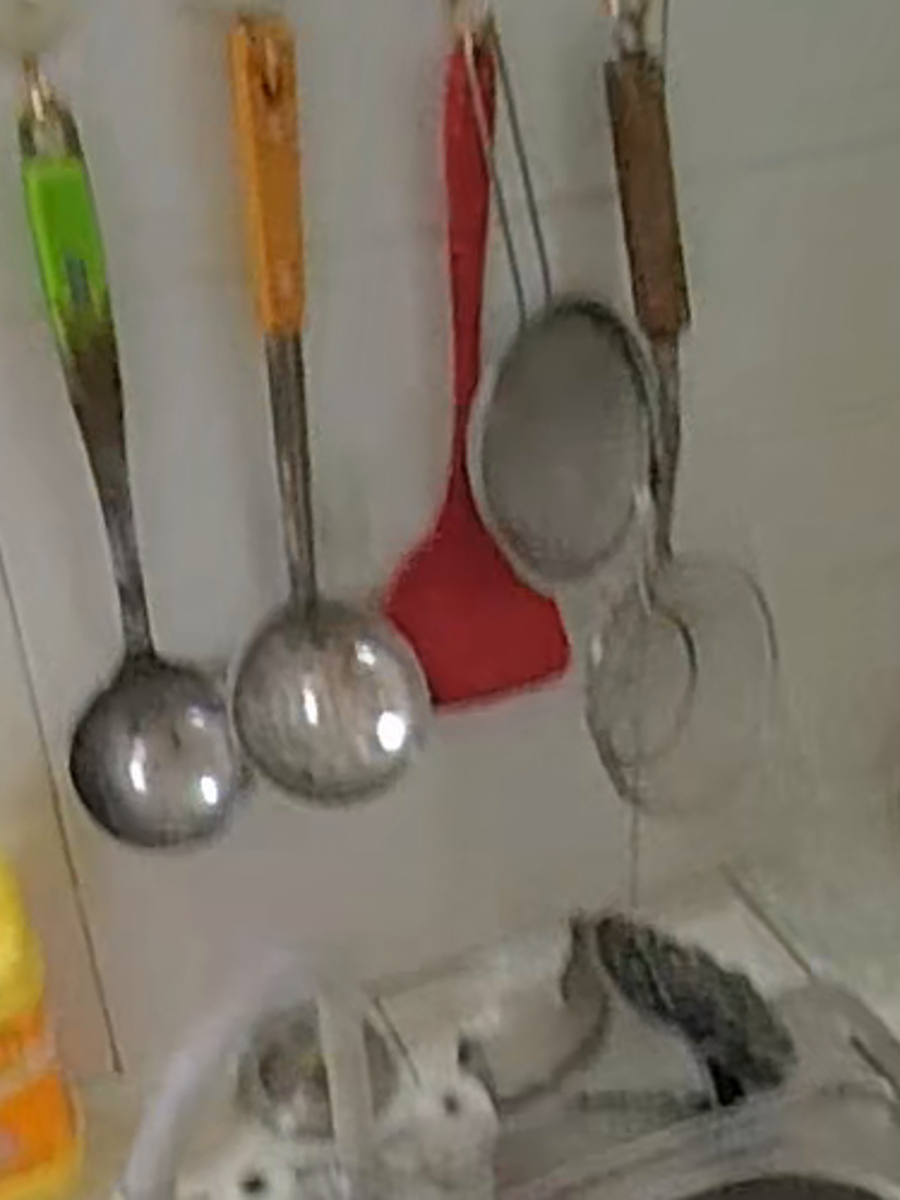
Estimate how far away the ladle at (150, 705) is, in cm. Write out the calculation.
Opposite edges: (17, 120), (208, 840)
Actual size ≈ 31.4 cm
Size in the image = √((208 - 17)² + (840 - 120)²) = 745 px
Focal length ≈ 1480 px
Distance from the camera = focal length · actual size / size in the image = 1480 · 31.4 / 745 = 62.4 cm
